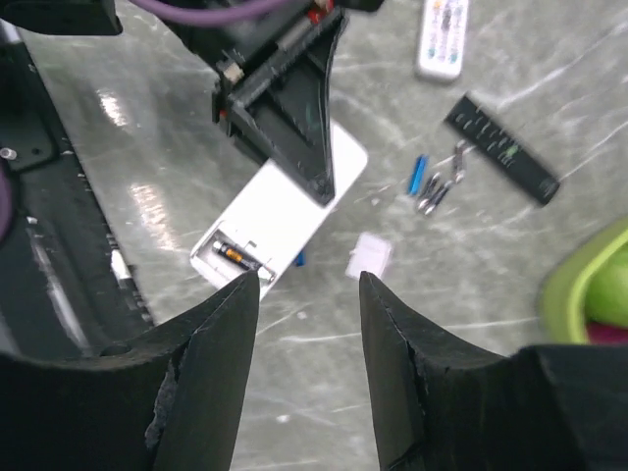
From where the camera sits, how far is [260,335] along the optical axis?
0.39m

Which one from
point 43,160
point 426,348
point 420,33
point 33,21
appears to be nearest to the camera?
point 426,348

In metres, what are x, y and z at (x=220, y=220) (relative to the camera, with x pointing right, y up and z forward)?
(-0.062, 0.008, 0.238)

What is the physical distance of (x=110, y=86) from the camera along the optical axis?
0.38m

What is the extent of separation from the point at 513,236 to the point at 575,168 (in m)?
0.12

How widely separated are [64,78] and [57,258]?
0.574ft

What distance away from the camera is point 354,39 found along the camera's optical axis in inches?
16.41

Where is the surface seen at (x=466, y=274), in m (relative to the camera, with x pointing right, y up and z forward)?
(0.161, -0.045, 0.428)

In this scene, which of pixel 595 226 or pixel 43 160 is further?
pixel 595 226

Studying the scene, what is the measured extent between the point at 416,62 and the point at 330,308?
10.93 inches

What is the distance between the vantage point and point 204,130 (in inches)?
15.39

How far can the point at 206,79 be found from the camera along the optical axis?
1.288 ft

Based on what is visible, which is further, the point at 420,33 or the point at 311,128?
the point at 420,33

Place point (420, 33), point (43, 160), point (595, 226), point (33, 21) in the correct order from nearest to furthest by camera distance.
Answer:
1. point (33, 21)
2. point (43, 160)
3. point (420, 33)
4. point (595, 226)

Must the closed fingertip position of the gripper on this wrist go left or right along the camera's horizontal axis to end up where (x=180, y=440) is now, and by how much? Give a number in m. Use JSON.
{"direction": "left", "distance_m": 0.021}

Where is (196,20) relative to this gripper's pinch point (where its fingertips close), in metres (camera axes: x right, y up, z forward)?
(-0.068, 0.143, 0.075)

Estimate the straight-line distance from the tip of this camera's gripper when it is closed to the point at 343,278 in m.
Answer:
0.26

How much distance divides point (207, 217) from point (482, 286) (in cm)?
30.6

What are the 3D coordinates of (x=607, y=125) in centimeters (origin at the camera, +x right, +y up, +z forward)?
(34.5, 13.1, 46.0)

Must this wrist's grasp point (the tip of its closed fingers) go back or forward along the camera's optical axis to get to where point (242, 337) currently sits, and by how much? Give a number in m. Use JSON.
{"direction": "back", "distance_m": 0.028}

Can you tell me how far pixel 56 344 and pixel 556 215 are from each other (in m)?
0.55

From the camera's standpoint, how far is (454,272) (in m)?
0.42

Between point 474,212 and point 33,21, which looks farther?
point 474,212

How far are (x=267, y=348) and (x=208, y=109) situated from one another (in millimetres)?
251

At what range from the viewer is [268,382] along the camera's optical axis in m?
0.39

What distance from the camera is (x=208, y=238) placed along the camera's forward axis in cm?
23.7

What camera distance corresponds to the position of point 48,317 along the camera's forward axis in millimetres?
361
